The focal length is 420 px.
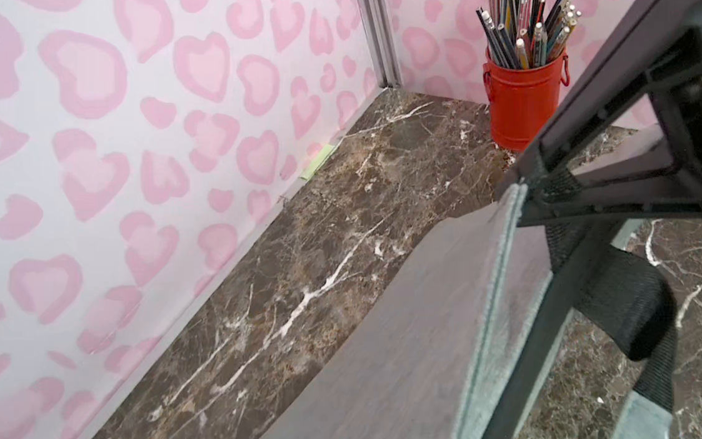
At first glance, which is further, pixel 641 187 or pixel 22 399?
pixel 22 399

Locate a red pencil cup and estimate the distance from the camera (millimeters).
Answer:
[522, 109], 507 millimeters

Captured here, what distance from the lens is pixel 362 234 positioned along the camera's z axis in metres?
0.541

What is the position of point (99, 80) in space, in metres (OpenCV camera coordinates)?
(-0.231, -0.121, 0.448)

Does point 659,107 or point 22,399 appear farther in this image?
point 22,399

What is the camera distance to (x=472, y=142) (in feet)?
1.940

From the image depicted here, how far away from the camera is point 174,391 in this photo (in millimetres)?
480

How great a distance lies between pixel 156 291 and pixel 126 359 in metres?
0.079

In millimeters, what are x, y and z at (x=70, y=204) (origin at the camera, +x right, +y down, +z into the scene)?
(-261, -12, 453)

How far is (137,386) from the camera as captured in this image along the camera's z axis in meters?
0.498

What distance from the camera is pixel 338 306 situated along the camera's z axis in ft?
1.581

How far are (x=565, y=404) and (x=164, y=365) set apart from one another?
426 mm

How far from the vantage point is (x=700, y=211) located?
0.386 ft

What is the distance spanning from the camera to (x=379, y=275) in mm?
493

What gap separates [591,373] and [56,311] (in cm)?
51.7

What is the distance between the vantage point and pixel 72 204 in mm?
454

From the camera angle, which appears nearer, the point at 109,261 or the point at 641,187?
the point at 641,187

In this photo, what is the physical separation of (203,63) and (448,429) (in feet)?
1.696
